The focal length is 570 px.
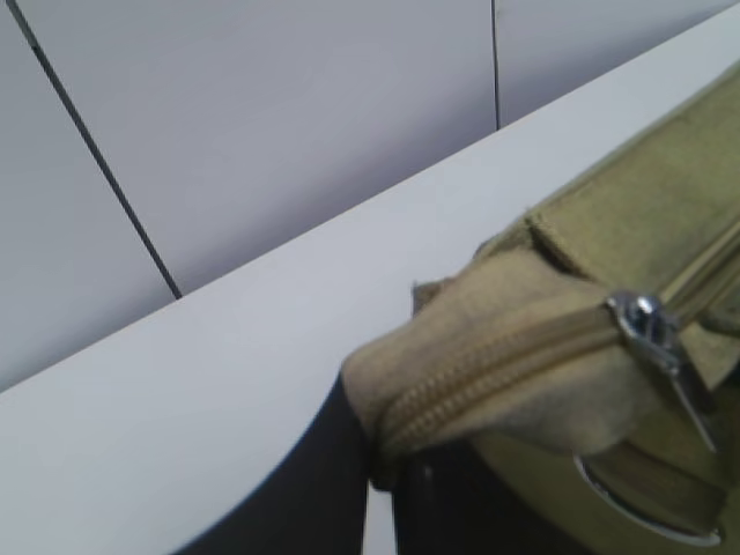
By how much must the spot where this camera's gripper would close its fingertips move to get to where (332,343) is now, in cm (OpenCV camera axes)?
(-2.8, 2.6, 26.2)

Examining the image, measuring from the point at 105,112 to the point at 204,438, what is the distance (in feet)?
0.715

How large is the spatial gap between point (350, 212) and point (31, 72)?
0.806 ft

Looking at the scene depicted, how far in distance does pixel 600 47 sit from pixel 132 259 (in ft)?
1.744

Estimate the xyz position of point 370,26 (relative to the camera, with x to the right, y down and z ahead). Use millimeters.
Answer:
(0, -188, 462)

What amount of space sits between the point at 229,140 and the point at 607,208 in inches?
13.51

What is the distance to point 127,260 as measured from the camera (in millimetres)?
429

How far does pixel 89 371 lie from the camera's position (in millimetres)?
406

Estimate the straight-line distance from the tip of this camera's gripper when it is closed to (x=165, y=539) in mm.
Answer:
246

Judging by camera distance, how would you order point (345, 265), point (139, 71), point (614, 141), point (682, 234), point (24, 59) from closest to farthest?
point (682, 234), point (24, 59), point (139, 71), point (345, 265), point (614, 141)

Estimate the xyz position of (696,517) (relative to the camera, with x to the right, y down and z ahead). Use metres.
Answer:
(0.079, 0.063, 0.139)

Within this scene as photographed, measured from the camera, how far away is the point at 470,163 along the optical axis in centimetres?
50.6

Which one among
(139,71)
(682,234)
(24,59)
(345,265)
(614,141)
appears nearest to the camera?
(682,234)

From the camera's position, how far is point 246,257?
0.495m

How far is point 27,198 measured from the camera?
0.367 metres

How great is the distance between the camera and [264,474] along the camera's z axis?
1.056 ft

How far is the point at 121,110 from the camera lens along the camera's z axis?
1.242 ft

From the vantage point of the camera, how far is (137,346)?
16.38 inches

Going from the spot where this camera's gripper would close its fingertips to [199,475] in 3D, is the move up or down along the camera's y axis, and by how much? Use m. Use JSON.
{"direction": "down", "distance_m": 0.093}

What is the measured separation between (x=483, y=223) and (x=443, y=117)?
0.163 meters

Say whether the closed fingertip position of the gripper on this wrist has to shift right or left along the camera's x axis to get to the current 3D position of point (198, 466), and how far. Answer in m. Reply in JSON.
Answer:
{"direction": "left", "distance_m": 0.102}

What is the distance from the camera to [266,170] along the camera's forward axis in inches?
18.37

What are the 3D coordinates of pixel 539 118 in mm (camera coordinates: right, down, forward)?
(160, -132, 539)

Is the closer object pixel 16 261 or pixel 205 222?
pixel 16 261

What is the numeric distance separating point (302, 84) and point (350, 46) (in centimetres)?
5.2

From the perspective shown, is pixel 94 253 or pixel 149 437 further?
pixel 94 253

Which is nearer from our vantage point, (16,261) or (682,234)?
(682,234)
